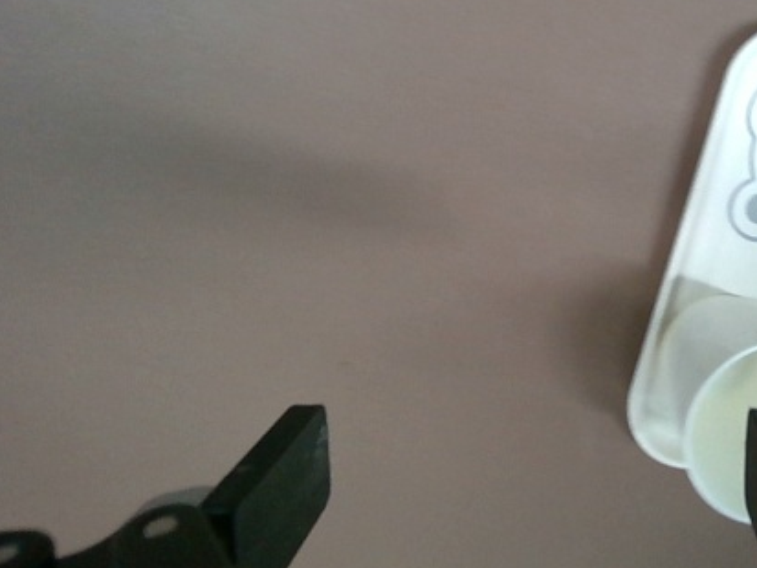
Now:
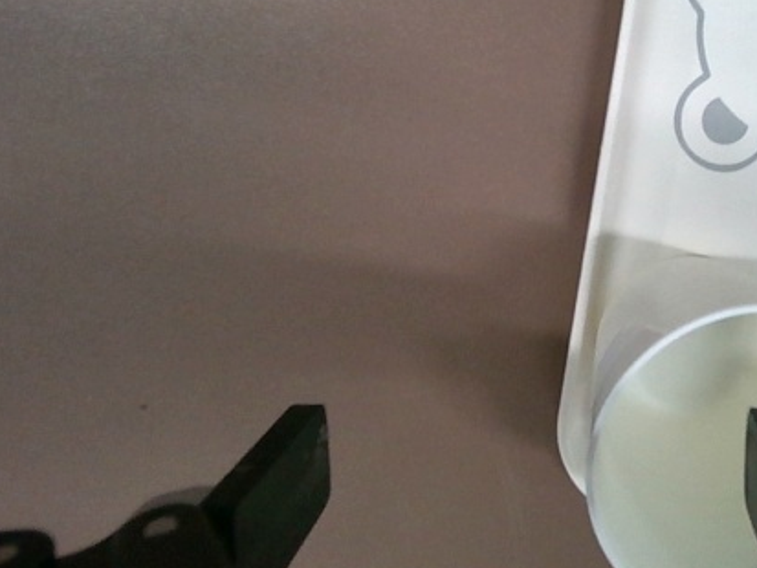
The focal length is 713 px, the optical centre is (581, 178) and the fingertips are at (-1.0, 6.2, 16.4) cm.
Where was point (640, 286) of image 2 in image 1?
[695, 312]
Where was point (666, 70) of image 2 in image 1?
[727, 173]
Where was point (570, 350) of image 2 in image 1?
[644, 350]
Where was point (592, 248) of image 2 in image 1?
[668, 285]
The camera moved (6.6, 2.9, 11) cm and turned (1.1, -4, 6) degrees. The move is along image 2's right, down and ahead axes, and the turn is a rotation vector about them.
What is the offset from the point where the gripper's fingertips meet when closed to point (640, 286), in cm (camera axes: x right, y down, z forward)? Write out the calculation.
Match in image 1: (695, 312)
Lens distortion: small
Corrected for the turn = (695, 312) rotated by (-1.1, 4, -6) degrees = (762, 313)
Disparity in x = 762 - 640 = 122 px
Pixels from centre = 762 - 581 = 181 px
Depth = (focal length × move right - pixels from centre × move ahead) / disparity = (713 × 6.6 - 181 × 11) / 122 = (4705.8 - 1991) / 122 = 2714.8 / 122 = 22.3 cm
Right of the camera = (x - centre x) × depth / focal length = (640 - 581) × 22.3 / 713 = 1.8 cm
Down from the camera = (y - centre y) × depth / focal length = (286 - 178) × 22.3 / 713 = 3.4 cm
Offset = (right, down, depth) - fingertips = (1.8, 3.4, 22.3) - (-1.0, 6.2, 16.4) = (2.8, -2.8, 5.9) cm
Between the fingers? no
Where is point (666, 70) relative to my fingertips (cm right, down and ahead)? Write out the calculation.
Match in image 1: (727, 173)
Lens distortion: small
Corrected for the turn = (727, 173) rotated by (-1.1, 4, -6) degrees = (779, 169)
Disparity in x = 779 - 666 = 113 px
Pixels from centre = 779 - 581 = 198 px
Depth = (focal length × move right - pixels from centre × move ahead) / disparity = (713 × 6.6 - 198 × 11) / 113 = (4705.8 - 2178) / 113 = 2527.8 / 113 = 22.4 cm
Right of the camera = (x - centre x) × depth / focal length = (666 - 581) × 22.4 / 713 = 2.7 cm
Down from the camera = (y - centre y) × depth / focal length = (70 - 178) × 22.4 / 713 = -3.4 cm
Offset = (right, down, depth) - fingertips = (2.7, -3.4, 22.4) - (-1.0, 6.2, 16.4) = (3.7, -9.6, 6.0) cm
Between the fingers? no
